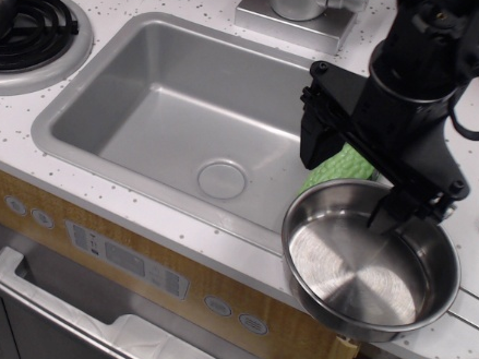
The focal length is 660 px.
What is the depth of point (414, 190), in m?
0.334
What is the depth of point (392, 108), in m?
0.316
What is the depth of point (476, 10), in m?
0.247
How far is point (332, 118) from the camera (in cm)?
36.8
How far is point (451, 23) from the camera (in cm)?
27.4
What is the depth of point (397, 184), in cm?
34.8
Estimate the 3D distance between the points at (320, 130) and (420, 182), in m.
0.060
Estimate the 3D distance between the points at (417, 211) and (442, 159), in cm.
2.8
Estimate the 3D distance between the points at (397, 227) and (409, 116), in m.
0.072
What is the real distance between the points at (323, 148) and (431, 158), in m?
0.075
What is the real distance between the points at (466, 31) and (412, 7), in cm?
3.0
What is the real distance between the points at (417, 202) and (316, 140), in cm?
6.7
